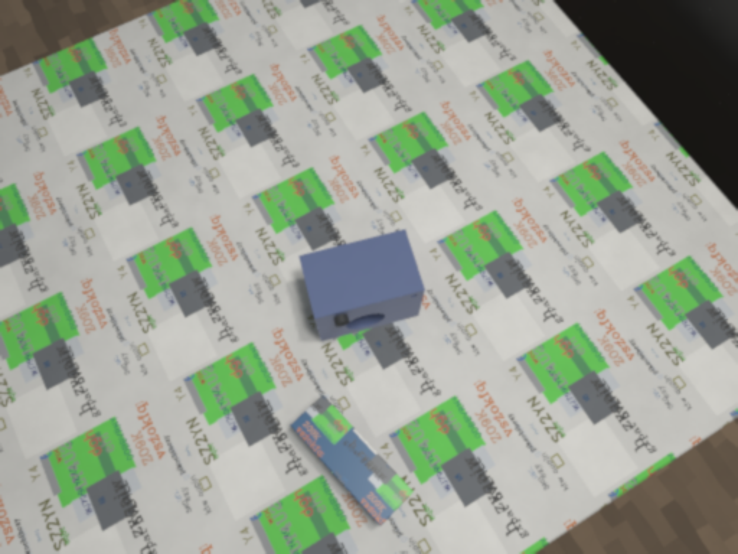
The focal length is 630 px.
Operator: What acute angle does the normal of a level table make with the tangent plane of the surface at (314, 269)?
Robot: Approx. 90°
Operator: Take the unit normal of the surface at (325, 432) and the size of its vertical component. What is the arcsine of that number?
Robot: Approx. 90°
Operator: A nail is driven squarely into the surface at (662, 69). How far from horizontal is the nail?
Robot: Approx. 0°
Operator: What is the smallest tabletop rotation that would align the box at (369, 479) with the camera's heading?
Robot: Approx. 44°
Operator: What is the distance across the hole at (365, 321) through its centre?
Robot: Approx. 0.04 m
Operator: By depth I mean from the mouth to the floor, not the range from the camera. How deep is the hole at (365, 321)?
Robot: Approx. 0.01 m
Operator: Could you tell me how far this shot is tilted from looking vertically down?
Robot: Approx. 21°
